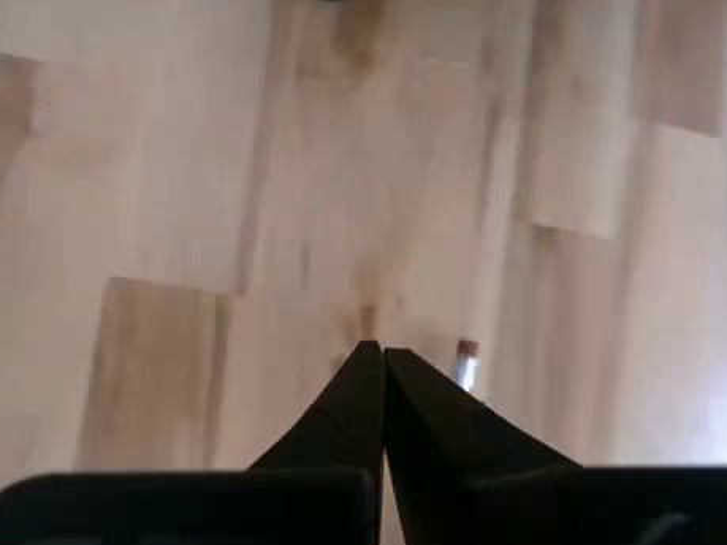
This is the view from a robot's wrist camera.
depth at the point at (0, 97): 14.8 cm
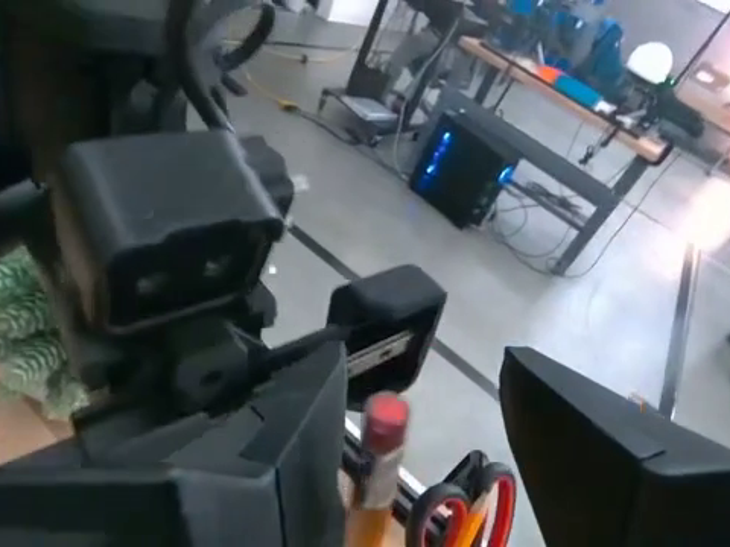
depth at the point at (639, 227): 404.1 cm
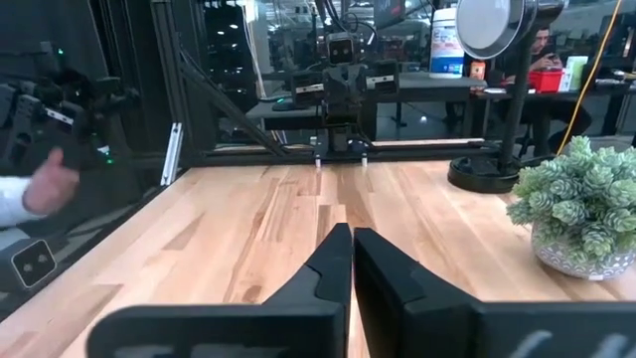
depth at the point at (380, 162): 75.9 cm
